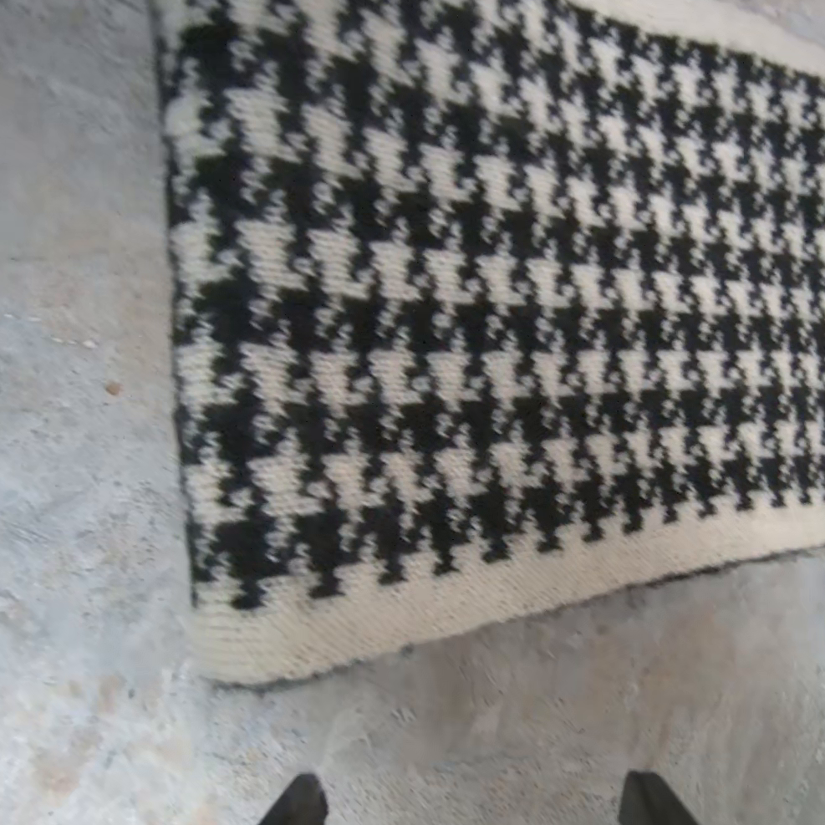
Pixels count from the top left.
Laterally, the fabric at (572, 261) lies away from the gripper tips by 3.3 cm right.
To line the gripper up with the fabric at (572, 261) in its own frame, it must move 6.1 cm up.
Along the tool axis, the fabric at (572, 261) sits beyond the tool tip by 15.1 cm.
